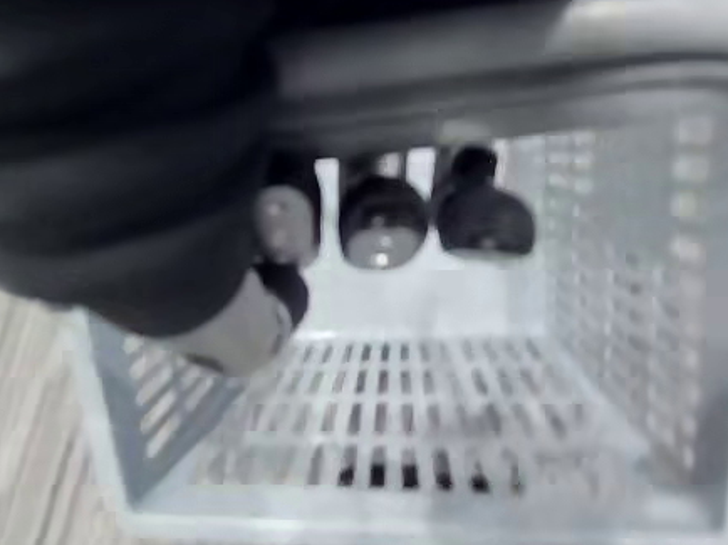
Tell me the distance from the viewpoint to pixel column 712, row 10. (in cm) Roughly 6.7 centimeters.
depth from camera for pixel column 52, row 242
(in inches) Roughly 2.2 inches.
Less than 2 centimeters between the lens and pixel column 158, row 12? No.
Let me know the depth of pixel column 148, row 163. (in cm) Roughly 5.2 centimeters.
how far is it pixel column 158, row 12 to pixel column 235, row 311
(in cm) Roughly 4.9 centimeters.
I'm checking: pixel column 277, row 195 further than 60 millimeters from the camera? Yes.
